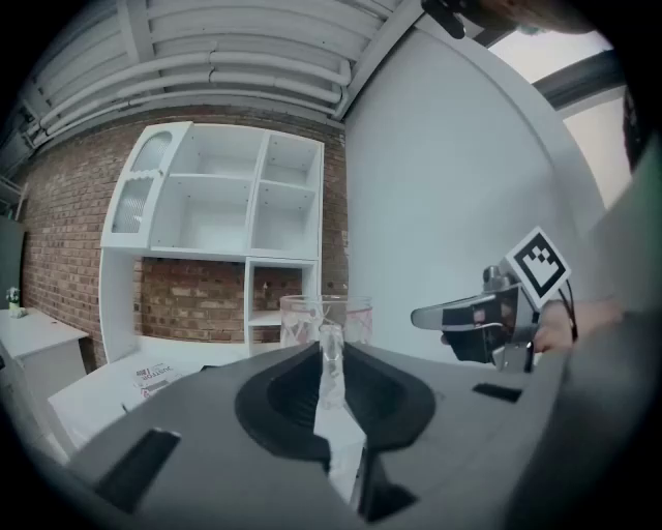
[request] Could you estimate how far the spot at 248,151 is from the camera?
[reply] 72.6 centimeters
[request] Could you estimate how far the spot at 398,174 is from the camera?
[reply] 72.6 centimeters
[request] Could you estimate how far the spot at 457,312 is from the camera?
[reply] 14.1 centimeters
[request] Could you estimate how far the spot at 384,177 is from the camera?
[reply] 81.4 centimeters
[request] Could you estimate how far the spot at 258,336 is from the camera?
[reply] 80.0 centimeters
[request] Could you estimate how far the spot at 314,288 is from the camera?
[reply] 64.5 centimeters
